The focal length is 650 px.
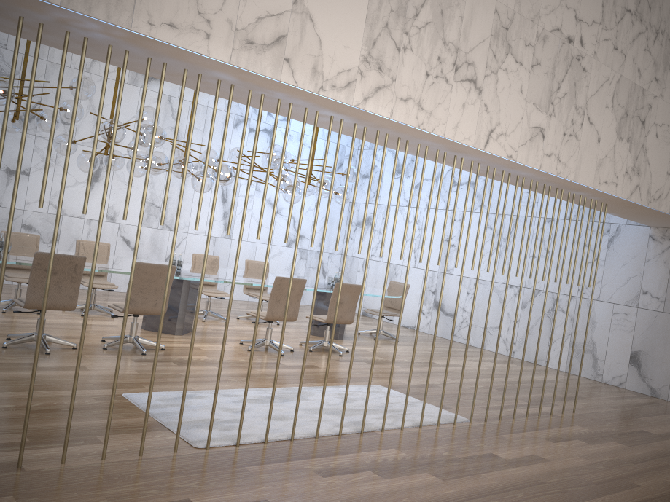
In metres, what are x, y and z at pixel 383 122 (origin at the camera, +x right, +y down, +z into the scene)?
(0.37, -0.99, 4.99)

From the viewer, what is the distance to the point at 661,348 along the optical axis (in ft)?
31.2

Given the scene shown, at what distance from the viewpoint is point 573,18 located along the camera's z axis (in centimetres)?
616

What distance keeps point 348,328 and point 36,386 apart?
281 inches

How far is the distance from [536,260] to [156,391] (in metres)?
7.61

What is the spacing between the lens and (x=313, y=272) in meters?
14.7

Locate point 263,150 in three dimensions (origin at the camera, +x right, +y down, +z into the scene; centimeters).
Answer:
(-150, -211, 1350)

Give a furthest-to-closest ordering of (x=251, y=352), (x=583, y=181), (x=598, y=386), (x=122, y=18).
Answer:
1. (x=598, y=386)
2. (x=583, y=181)
3. (x=251, y=352)
4. (x=122, y=18)

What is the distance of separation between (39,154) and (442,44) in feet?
26.6

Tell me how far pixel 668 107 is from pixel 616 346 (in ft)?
13.2

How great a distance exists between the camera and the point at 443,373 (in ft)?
28.7

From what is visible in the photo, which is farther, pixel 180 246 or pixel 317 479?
pixel 180 246

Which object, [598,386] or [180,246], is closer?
[598,386]

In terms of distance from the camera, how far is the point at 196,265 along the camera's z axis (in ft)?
32.7

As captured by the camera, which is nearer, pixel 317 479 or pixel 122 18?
pixel 122 18

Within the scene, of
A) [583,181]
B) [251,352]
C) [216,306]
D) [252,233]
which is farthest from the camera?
[252,233]

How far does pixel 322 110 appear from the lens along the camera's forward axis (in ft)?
16.0

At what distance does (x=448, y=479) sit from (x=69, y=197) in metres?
8.84

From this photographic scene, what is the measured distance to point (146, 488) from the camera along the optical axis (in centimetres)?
364

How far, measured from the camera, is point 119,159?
8438mm

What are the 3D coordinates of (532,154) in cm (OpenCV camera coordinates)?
(183, -89, 598)

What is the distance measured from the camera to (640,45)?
23.1 ft

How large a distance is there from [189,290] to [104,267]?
1401 millimetres
